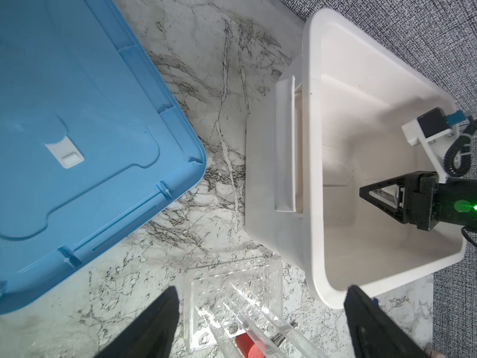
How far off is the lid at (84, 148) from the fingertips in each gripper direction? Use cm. 18.4 to the left, 2.4 up, 14.6 forward
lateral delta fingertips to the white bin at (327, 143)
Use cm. 14.1 to the right
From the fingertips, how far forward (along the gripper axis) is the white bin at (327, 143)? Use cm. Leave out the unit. 33.3
